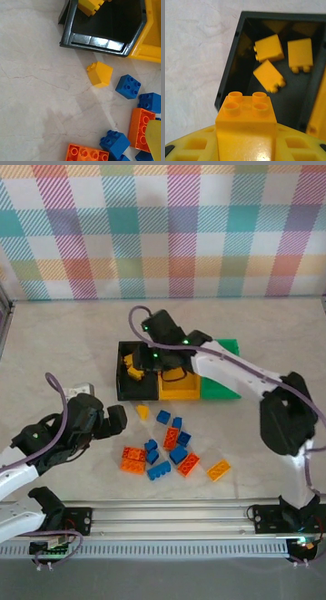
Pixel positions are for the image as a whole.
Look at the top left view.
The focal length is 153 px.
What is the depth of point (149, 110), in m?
0.254
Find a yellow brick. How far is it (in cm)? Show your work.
Position in the image: (100, 74)
Endpoints: (94, 86), (102, 62)
Size in pixels = sqrt((102 - 94)^2 + (86 - 62)^2) = 25 px
True size: about 4.1 cm
Depth = focal length * true size / size in pixels = 153 * 4.1 / 25 = 25.1 cm
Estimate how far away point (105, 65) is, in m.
0.243
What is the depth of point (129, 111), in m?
0.272
